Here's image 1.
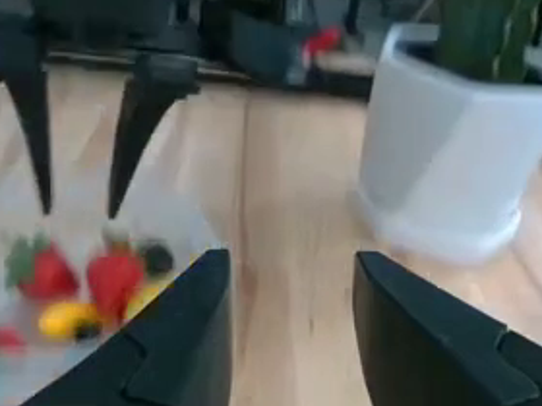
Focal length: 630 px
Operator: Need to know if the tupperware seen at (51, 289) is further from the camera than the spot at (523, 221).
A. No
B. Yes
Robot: A
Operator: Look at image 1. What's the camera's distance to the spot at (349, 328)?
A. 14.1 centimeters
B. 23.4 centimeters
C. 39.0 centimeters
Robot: C
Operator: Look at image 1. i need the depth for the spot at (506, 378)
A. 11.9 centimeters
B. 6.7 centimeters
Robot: B
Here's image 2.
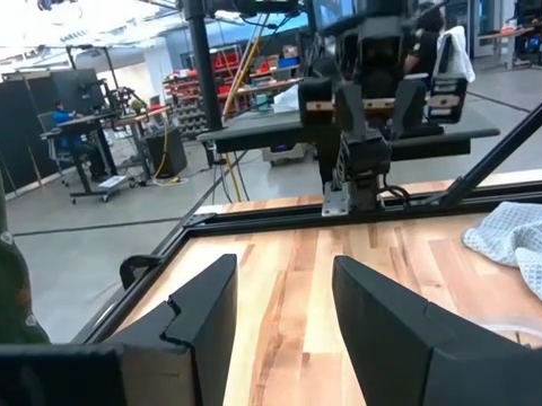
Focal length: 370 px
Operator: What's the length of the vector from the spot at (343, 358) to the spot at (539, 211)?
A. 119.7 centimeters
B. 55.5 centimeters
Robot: B
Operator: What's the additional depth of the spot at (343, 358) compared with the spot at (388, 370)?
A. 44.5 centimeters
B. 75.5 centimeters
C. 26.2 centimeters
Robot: A
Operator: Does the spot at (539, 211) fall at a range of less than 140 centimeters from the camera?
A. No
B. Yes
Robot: B
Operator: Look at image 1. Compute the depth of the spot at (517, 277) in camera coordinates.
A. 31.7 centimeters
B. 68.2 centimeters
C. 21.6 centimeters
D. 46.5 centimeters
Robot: D
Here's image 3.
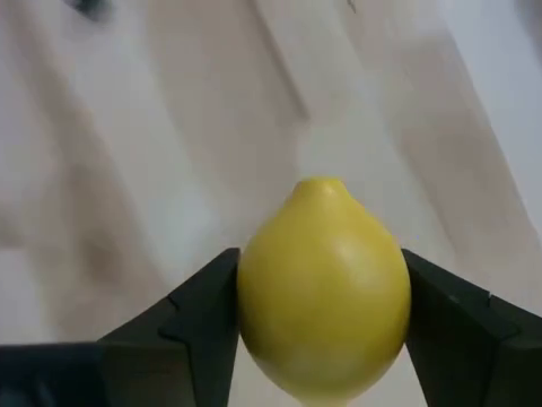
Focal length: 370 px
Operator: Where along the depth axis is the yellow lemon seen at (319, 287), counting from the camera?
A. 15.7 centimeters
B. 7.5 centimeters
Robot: B
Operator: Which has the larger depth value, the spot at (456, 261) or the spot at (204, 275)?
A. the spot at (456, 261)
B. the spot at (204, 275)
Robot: A
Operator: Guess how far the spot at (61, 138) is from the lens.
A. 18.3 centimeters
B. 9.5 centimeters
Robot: A
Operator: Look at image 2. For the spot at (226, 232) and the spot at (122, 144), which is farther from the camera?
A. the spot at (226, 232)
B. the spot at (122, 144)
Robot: B
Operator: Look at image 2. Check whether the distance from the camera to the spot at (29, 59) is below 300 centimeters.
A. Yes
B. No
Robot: B
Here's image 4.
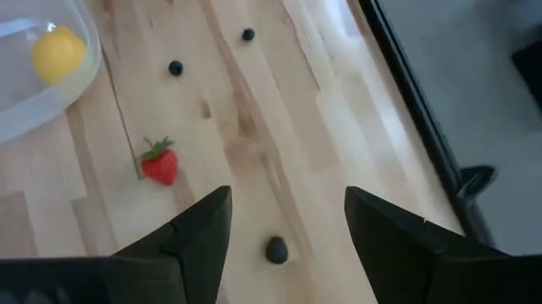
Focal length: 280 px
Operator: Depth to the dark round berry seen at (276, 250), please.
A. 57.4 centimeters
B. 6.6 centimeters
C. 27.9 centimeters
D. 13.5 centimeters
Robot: C
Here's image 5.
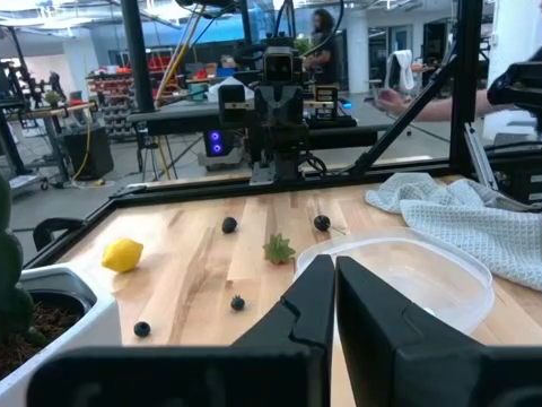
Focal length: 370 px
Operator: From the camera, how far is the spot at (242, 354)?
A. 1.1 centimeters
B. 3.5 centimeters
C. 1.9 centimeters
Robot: B
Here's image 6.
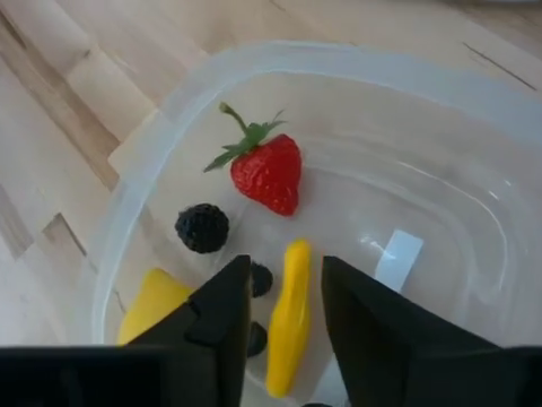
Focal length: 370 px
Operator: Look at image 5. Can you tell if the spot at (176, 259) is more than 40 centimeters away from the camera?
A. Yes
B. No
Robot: A
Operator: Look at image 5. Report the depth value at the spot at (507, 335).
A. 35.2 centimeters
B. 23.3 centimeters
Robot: A
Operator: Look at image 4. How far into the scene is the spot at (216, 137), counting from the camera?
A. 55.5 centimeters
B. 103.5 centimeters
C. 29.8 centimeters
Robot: C
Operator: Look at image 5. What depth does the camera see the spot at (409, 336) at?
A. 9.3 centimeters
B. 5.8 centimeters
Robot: B
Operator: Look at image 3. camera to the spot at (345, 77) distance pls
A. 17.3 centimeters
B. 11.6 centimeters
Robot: A
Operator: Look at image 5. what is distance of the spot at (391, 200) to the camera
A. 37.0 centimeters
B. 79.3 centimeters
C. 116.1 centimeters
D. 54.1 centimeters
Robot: B
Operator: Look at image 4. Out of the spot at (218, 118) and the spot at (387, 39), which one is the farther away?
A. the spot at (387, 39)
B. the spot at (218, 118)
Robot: A
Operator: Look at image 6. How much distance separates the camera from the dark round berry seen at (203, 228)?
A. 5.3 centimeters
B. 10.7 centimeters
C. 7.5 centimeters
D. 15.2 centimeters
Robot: D
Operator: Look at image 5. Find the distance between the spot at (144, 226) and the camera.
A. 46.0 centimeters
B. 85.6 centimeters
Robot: B
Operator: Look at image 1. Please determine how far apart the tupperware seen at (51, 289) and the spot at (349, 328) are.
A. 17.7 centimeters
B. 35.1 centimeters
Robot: A
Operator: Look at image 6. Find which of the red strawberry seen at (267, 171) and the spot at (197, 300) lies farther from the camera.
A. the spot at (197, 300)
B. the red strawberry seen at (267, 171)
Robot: B
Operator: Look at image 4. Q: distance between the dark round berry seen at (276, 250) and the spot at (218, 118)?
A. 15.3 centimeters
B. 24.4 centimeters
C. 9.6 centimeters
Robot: A
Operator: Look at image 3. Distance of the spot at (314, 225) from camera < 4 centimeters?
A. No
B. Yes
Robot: A
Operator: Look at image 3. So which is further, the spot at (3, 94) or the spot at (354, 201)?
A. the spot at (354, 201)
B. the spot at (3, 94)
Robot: B
